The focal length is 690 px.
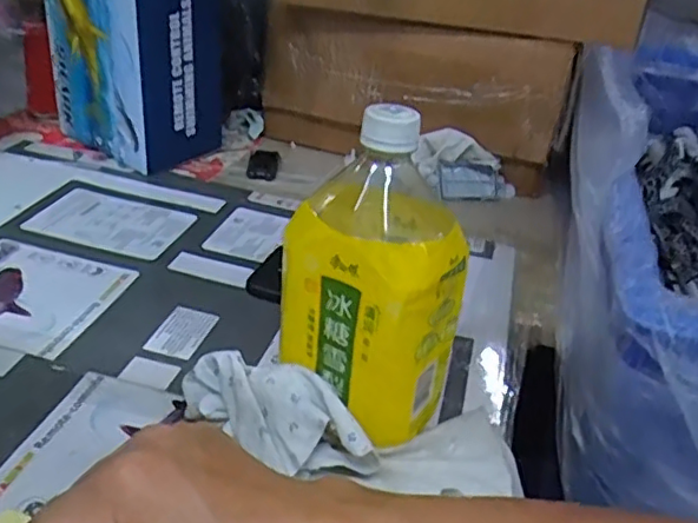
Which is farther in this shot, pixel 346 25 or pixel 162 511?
pixel 346 25

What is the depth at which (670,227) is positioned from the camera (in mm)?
991

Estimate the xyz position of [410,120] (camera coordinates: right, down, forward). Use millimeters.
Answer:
(32, -72, 352)

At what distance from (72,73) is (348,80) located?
297 mm

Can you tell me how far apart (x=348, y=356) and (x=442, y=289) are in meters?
0.065

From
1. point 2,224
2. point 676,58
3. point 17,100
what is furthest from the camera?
point 676,58

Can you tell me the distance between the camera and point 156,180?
0.722 m

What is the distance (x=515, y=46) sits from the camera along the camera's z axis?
0.702 meters

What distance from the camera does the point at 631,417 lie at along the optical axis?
0.447 meters

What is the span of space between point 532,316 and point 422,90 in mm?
297

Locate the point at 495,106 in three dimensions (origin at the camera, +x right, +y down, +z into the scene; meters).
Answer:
(0.157, -0.166, 0.737)

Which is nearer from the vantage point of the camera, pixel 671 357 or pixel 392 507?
pixel 392 507

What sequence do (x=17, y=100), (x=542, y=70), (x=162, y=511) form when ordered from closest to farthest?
1. (x=162, y=511)
2. (x=542, y=70)
3. (x=17, y=100)

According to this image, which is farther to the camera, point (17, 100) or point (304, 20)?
point (17, 100)

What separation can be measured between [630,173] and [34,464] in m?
0.507

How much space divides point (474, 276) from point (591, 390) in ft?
0.576

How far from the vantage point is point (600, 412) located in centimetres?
46.9

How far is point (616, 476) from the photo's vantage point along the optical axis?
473 millimetres

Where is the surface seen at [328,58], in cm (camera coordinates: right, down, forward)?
(-2.3, -22.9, 77.6)

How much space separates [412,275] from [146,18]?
434mm

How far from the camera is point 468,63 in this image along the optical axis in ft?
2.395

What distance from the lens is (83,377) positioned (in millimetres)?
457

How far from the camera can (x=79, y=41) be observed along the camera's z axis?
2.295ft
